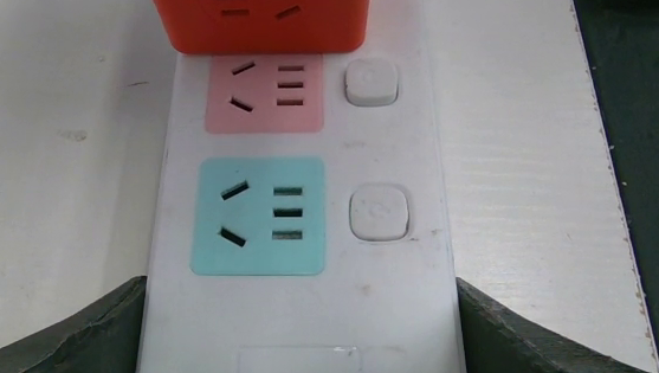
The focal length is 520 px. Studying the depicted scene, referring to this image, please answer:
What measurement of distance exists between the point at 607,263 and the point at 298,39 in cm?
11.5

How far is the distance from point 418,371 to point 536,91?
121mm

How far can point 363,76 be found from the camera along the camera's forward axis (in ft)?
0.493

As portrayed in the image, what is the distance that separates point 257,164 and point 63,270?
0.074 m

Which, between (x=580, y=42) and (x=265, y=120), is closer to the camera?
(x=265, y=120)

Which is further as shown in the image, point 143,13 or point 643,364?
point 143,13

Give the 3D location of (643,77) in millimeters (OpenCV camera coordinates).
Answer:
(115, -40, 195)

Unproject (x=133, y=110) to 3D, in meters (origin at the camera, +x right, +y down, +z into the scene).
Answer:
(-0.072, -0.027, 0.187)

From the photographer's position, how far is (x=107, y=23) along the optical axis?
20.9 centimetres

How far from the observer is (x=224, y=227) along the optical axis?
0.130 meters

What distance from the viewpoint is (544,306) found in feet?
0.493

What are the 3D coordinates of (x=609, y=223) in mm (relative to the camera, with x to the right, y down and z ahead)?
(88, 12, 165)

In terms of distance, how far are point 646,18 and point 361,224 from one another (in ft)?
0.524

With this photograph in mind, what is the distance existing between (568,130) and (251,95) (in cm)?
11.0

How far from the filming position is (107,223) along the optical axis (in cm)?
16.4

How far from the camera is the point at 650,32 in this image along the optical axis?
0.676 ft

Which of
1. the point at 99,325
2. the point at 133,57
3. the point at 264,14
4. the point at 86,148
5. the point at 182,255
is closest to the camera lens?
the point at 99,325

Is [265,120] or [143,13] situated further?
[143,13]

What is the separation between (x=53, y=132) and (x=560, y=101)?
0.597 ft

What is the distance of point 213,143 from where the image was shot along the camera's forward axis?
0.142 metres

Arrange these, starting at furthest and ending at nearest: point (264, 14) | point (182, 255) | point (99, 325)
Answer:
point (264, 14)
point (182, 255)
point (99, 325)

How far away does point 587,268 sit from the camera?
15.7 cm

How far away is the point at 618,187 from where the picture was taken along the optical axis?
0.566 ft
